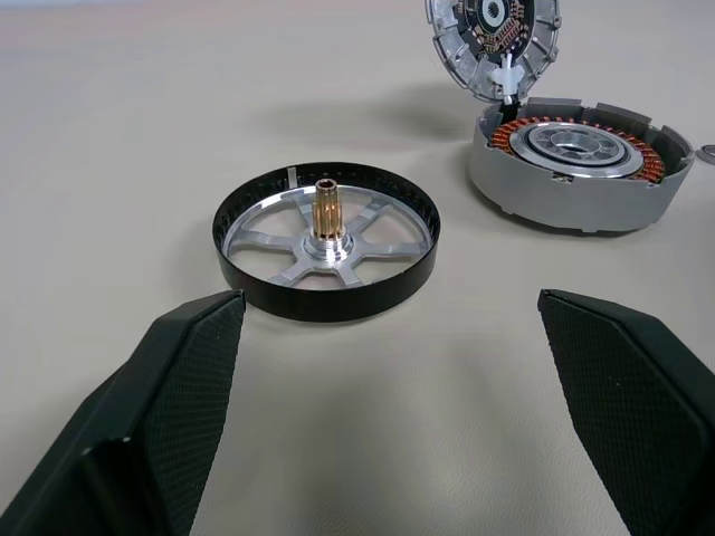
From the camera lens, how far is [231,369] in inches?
3.71

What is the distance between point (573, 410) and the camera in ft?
0.30

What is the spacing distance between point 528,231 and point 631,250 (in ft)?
0.14

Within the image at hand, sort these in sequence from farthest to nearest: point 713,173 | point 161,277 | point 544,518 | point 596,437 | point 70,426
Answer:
1. point 713,173
2. point 161,277
3. point 544,518
4. point 596,437
5. point 70,426

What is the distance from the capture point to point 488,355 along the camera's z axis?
0.464 ft

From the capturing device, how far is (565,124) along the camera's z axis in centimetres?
21.9

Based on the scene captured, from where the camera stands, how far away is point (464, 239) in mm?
188

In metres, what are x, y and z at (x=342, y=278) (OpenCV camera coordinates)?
(-0.005, 0.002, 0.162)

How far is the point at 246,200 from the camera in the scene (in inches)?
7.35

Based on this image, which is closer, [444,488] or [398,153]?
[444,488]

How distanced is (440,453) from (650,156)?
169 mm

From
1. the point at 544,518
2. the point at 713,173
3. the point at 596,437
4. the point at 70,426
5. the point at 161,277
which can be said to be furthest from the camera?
the point at 713,173

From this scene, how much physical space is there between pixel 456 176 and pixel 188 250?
136 millimetres

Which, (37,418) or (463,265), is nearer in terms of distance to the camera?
(37,418)

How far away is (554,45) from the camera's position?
23.8 centimetres

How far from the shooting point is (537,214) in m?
0.19

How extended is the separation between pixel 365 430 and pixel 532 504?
0.04m

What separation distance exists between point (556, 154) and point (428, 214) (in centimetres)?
6.8

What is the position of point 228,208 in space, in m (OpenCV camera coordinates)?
(-0.051, -0.026, 0.178)

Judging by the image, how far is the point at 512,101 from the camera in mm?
227

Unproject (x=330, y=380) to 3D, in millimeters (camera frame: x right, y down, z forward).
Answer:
(-8, 33, 134)
